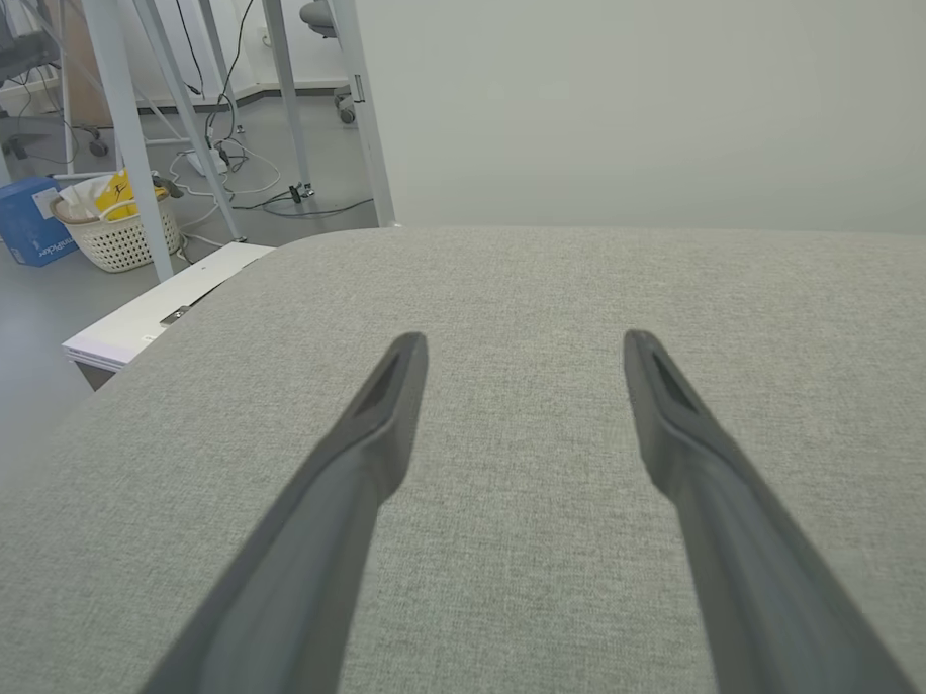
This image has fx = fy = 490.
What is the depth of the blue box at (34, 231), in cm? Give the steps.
Actual span ≈ 22.5 cm
Edges: (16, 182), (46, 263)
Apparent span = √((46 - 16)² + (263 - 182)²) = 86 px
Depth = focal length · actual span / apparent span = 490 · 22.5 / 86 = 128.2 cm
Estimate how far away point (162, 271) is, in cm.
104.8
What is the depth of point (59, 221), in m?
1.35
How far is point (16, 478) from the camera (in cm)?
25.6
